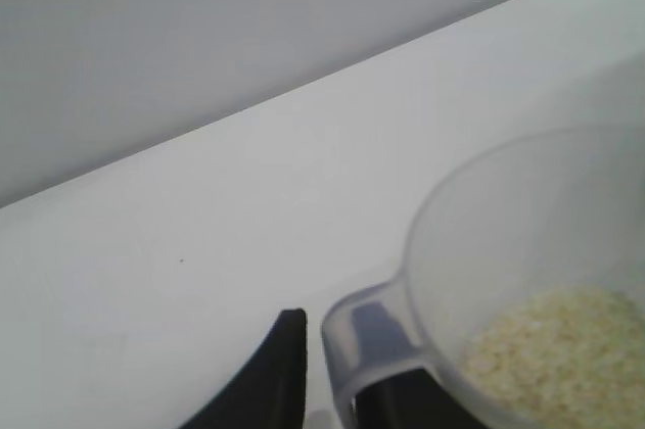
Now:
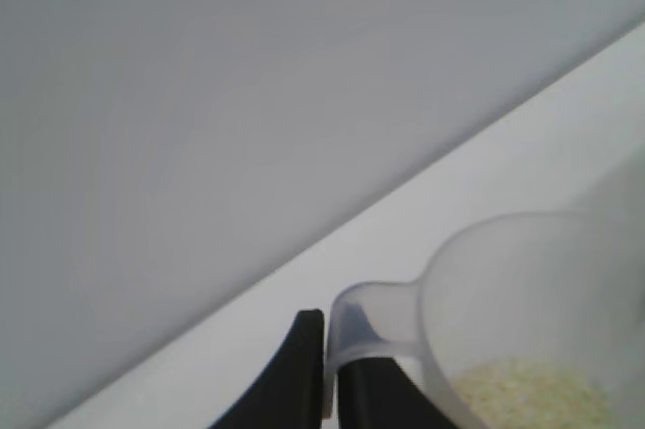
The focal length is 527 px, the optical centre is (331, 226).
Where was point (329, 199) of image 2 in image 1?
[321, 34]
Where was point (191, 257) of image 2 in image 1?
[151, 62]
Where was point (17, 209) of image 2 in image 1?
out of view
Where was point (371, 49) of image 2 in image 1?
out of view
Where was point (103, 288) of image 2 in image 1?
[41, 72]
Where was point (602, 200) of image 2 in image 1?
[631, 73]
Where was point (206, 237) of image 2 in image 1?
[172, 42]
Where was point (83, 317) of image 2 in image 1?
[13, 101]
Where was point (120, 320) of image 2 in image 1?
[57, 116]
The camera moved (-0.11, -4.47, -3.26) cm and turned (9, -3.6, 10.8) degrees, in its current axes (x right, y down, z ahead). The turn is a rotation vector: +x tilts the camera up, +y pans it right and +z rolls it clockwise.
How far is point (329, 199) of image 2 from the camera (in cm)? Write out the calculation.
Match in image 1: (321, 34)
Lens distortion: small
Corrected for the turn = (321, 34) rotated by (-9, 3.6, -10.8) degrees = (327, 125)
Parallax in y = 125 - 199 = -74 px
Pixels from centre = 125 - 226 = -101 px
Depth = (focal length · move down - pixels from centre · move ahead) / parallax = (527 · (-4.47) - (-101) · (-3.26)) / (-74) = (-2355.69 - 329.26) / (-74) = -2684.95 / (-74) = 36.3 cm
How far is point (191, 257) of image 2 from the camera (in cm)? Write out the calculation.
Match in image 1: (151, 62)
Lens distortion: small
Corrected for the turn = (151, 62) rotated by (-9, 3.6, -10.8) degrees = (173, 182)
Parallax in y = 182 - 257 = -75 px
Pixels from centre = 182 - 226 = -44 px
Depth = (focal length · move down - pixels from centre · move ahead) / parallax = (527 · (-4.47) - (-44) · (-3.26)) / (-75) = (-2355.69 - 143.44) / (-75) = -2499.13 / (-75) = 33.3 cm
